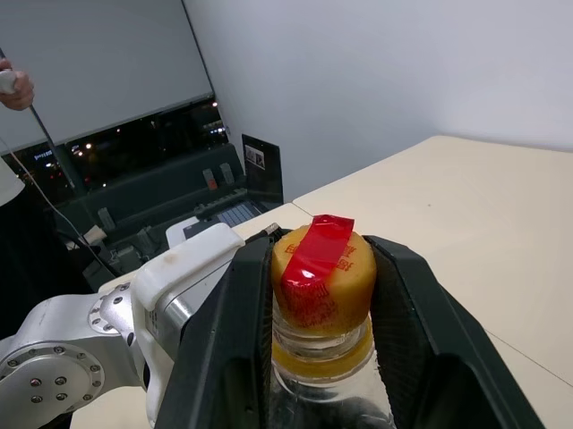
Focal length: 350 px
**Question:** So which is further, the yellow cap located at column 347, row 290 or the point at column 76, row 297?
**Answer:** the point at column 76, row 297

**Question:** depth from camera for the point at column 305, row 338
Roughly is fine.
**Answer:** 91mm

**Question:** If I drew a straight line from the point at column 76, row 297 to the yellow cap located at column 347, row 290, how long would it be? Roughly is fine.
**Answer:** 224mm

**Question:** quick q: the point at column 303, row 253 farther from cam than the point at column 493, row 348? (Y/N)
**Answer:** Y

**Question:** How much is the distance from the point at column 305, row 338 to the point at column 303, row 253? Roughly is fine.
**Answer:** 24mm

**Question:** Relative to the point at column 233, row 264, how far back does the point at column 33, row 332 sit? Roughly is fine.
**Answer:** 133mm

